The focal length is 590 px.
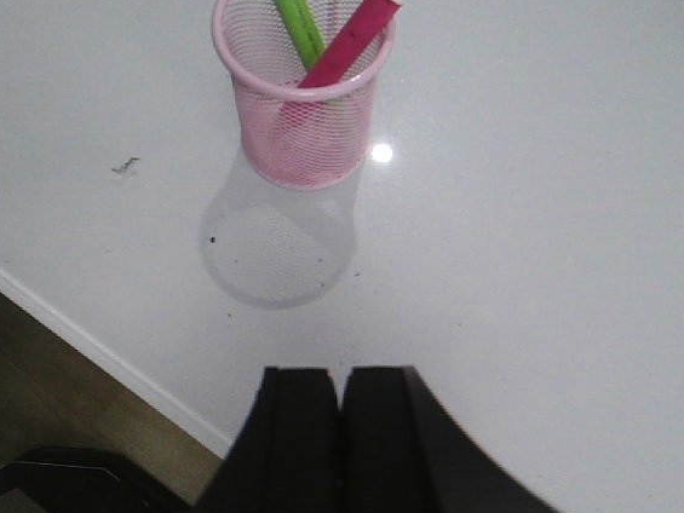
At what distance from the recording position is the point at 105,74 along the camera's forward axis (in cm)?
39.4

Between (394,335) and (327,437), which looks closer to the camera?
(327,437)

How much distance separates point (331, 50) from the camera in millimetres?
305

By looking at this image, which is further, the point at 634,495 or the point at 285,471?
the point at 634,495

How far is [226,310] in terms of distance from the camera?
0.336m

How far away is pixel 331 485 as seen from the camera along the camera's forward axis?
0.083 metres

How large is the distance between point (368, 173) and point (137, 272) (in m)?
0.151

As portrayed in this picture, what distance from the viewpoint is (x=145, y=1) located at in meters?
0.419

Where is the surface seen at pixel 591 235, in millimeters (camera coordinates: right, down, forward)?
(150, -13, 365)

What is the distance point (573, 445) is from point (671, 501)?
53mm

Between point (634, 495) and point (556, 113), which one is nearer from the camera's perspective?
point (634, 495)

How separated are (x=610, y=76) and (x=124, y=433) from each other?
918 mm

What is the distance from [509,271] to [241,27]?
202 millimetres

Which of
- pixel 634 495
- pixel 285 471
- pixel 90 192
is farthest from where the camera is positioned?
pixel 90 192

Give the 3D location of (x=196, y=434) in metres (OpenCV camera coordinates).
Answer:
(-0.076, 0.093, 0.312)

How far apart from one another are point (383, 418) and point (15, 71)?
1.302 ft

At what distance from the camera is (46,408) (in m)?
1.022

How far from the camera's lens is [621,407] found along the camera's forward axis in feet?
1.069

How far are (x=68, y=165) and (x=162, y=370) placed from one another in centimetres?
14.6

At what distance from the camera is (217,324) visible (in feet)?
1.092

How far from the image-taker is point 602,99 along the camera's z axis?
0.403 m

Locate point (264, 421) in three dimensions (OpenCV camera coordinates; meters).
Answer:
(-0.012, 0.027, 0.096)

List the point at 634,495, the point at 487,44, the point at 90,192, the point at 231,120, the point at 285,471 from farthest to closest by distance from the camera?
the point at 487,44, the point at 231,120, the point at 90,192, the point at 634,495, the point at 285,471
